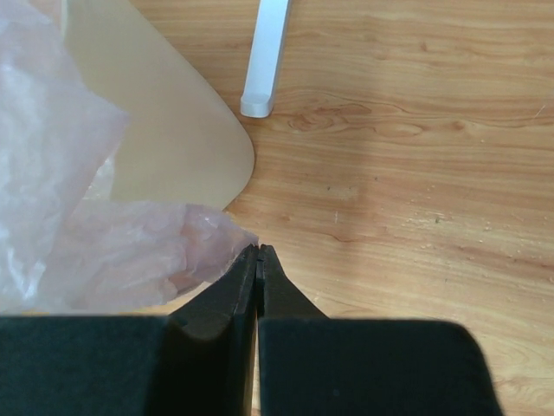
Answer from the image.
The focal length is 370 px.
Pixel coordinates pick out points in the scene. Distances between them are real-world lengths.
| point <428, 242> ↔ point <499, 67> distance | 171 millimeters |
| point <223, 75> distance from viewpoint | 408 millimeters |
| Euclidean point <547, 161>–point <151, 265> | 343 millimeters |
| straight-line distance point <294, 50> to point <410, 226> | 214 millimeters |
| camera distance difference point <294, 50> vs point <151, 265> | 264 millimeters |
| depth to point <410, 226> | 345 millimeters |
